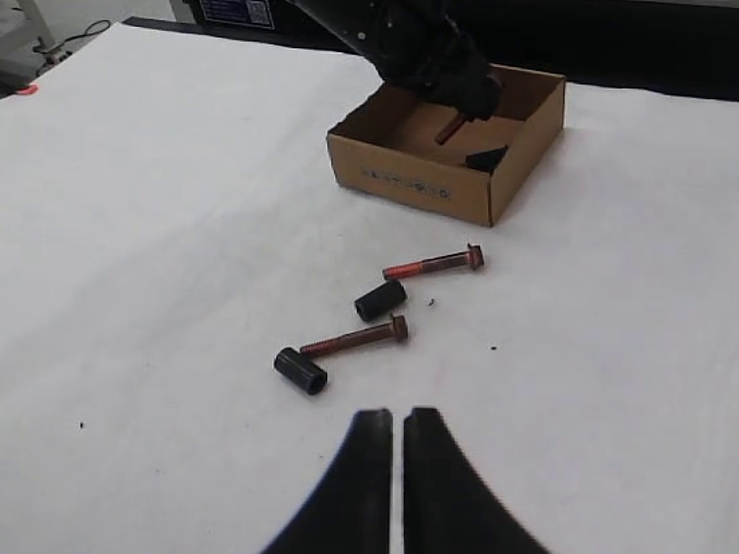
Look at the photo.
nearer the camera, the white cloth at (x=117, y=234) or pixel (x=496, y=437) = pixel (x=496, y=437)
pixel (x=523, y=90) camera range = 57.2 centimetres
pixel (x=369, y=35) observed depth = 43.5 centimetres
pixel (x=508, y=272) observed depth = 47.1 centimetres
